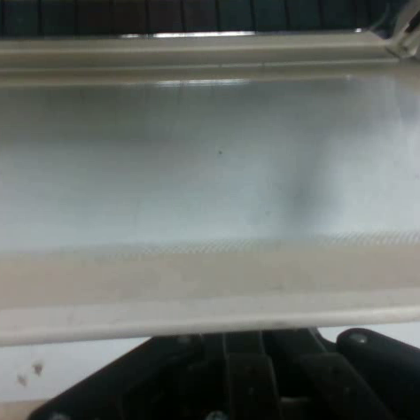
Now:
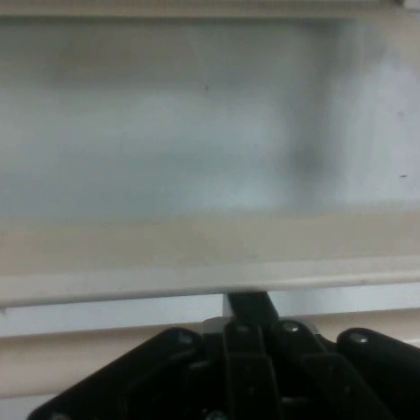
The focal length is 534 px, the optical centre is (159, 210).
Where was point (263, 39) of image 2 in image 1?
[278, 96]
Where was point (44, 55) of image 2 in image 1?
[62, 120]
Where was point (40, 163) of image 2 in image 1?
[58, 232]
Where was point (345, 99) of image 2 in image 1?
[359, 159]
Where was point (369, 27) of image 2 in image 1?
[388, 79]
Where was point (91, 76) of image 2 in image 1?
[107, 141]
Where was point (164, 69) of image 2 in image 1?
[178, 131]
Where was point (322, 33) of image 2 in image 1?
[338, 88]
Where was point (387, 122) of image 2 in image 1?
[402, 184]
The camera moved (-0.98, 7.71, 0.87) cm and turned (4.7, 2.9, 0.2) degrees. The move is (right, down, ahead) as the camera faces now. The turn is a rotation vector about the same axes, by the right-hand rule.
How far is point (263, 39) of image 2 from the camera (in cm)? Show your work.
In image 1: (278, 96)
Lens distortion: small
Corrected for the turn = (278, 96) rotated by (-4.7, -2.9, -0.2) degrees = (248, 142)
Parallax in y = 142 - 39 = 103 px
Pixels from centre = 142 - 210 = -68 px
Depth = (focal length · move down - pixels from centre · move ahead) / parallax = (534 · 7.71 - (-68) · 0.87) / 103 = (4117.14 - (-59.16)) / 103 = 4176.3 / 103 = 40.5 cm
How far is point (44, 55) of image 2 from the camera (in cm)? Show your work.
In image 1: (62, 120)
Lens distortion: small
Corrected for the turn = (62, 120) rotated by (-4.7, -2.9, -0.2) degrees = (35, 164)
Parallax in y = 164 - 55 = 109 px
Pixels from centre = 164 - 210 = -46 px
Depth = (focal length · move down - pixels from centre · move ahead) / parallax = (534 · 7.71 - (-46) · 0.87) / 109 = (4117.14 - (-40.02)) / 109 = 4157.16 / 109 = 38.1 cm
